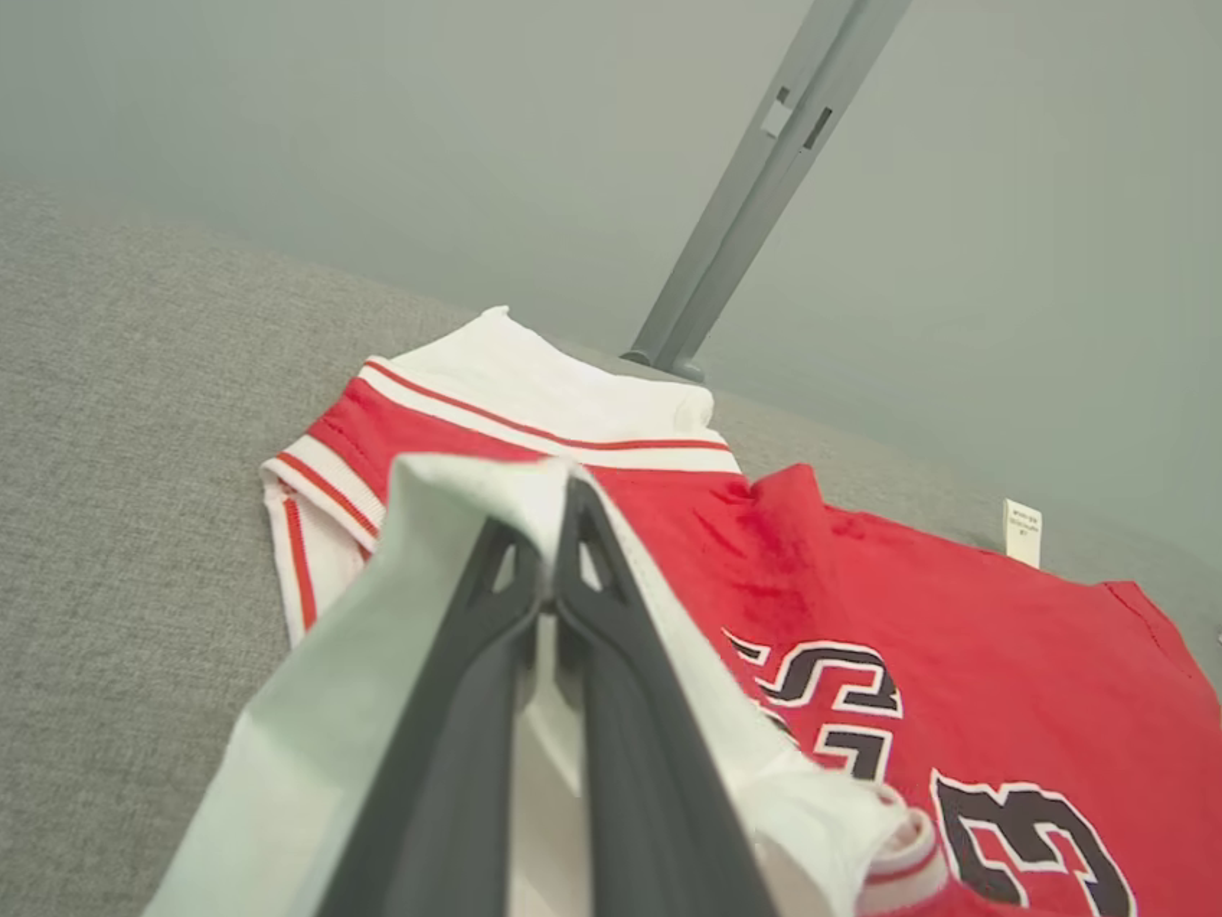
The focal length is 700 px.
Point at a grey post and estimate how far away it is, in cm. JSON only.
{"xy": [771, 156], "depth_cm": 57.0}
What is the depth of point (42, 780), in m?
0.130
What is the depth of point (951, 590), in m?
0.286
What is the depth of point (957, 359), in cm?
69.0
